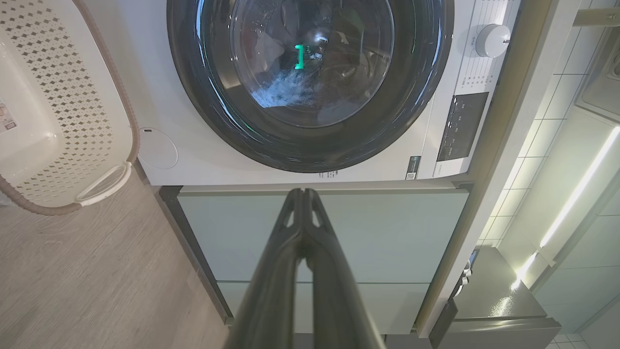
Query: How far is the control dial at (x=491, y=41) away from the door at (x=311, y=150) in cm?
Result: 39
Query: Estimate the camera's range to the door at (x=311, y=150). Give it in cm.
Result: 51
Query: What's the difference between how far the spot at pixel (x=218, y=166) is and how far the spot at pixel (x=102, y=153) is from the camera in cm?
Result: 16
